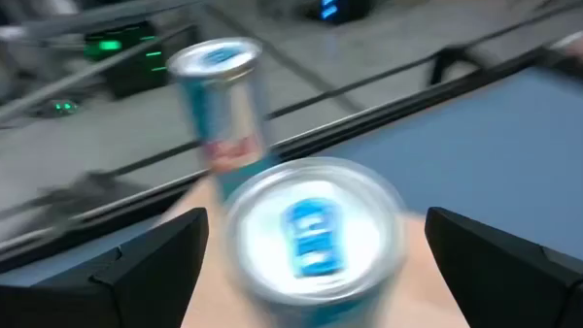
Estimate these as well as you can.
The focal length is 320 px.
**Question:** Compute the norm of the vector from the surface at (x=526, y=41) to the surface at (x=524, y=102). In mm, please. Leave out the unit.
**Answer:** 2526

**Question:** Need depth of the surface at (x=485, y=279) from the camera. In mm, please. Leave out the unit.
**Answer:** 79

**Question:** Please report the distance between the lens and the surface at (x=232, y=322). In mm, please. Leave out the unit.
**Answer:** 233

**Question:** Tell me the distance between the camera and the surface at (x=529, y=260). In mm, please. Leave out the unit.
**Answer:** 68

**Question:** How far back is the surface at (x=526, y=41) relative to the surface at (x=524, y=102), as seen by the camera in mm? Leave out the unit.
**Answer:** 1908

